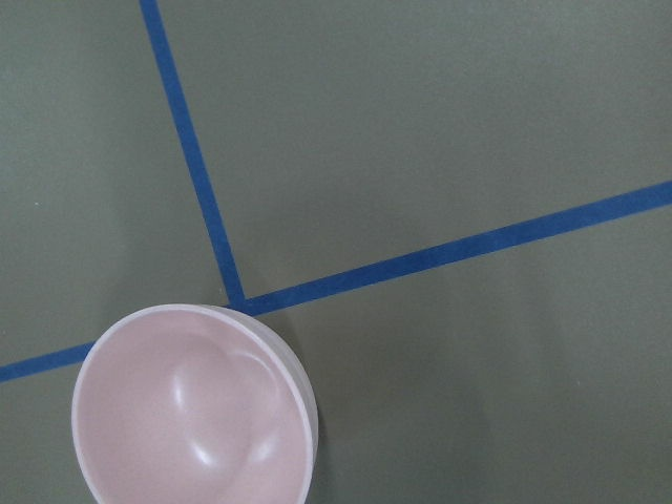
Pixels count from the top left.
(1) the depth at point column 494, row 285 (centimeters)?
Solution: 23.1 cm
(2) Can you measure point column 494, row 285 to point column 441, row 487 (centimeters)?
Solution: 10.6 cm
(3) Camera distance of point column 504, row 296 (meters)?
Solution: 0.230 m
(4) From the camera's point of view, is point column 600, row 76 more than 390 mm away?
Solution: No
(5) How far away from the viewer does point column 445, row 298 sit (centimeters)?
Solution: 23.7 cm
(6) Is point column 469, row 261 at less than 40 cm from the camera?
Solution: Yes
